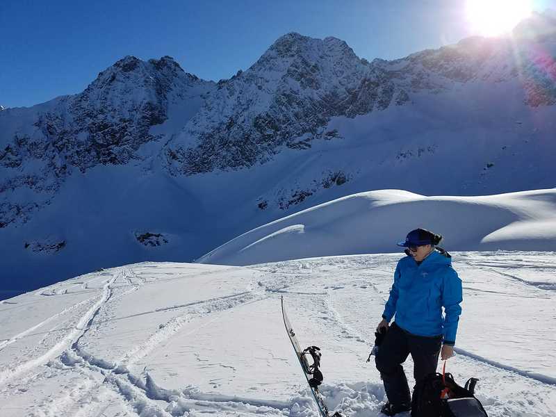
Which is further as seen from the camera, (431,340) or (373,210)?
(373,210)

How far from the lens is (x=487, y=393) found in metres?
4.03

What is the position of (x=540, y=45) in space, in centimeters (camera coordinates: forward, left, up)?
(6625, -4647, 2886)

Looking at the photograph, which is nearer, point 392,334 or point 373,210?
point 392,334

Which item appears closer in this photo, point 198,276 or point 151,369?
point 151,369

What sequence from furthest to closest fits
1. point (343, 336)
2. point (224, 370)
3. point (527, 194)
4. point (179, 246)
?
point (179, 246) → point (527, 194) → point (343, 336) → point (224, 370)

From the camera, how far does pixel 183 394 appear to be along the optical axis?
181 inches

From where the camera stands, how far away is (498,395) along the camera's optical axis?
397 centimetres

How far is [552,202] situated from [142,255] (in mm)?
56035

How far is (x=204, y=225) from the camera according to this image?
66.2 metres

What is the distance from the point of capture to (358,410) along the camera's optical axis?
396 centimetres

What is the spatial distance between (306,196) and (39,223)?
52720mm

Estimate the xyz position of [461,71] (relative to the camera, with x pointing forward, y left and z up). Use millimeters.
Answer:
(73688, -36075, 27039)

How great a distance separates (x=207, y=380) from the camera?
4.99 metres

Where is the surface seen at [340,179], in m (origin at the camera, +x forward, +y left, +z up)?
(62.50, -10.39, 4.82)

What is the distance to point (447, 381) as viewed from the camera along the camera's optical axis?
3.16m

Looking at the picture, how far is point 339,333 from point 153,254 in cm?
5923

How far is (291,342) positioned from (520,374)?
121 inches

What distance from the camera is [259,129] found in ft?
261

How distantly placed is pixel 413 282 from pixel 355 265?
11.1m

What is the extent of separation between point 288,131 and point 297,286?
6930cm

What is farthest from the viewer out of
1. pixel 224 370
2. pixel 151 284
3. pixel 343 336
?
pixel 151 284

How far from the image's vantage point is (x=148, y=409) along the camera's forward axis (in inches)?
169
